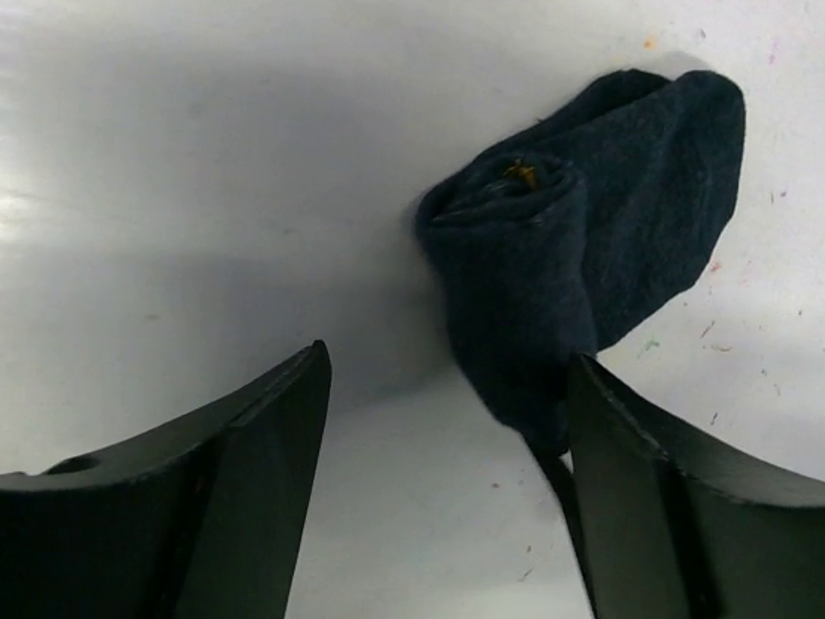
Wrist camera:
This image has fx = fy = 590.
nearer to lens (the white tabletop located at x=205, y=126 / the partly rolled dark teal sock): the white tabletop
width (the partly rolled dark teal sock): 11 centimetres
